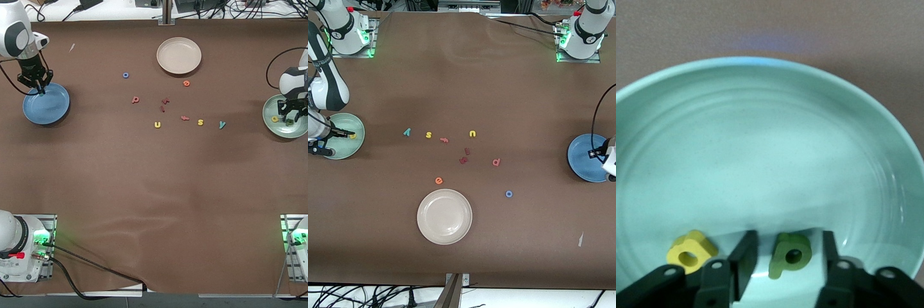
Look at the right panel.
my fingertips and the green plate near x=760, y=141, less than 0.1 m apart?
Yes
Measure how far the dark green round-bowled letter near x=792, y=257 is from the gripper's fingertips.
0.7 cm
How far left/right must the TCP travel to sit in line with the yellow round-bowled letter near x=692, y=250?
Left 5.8 cm
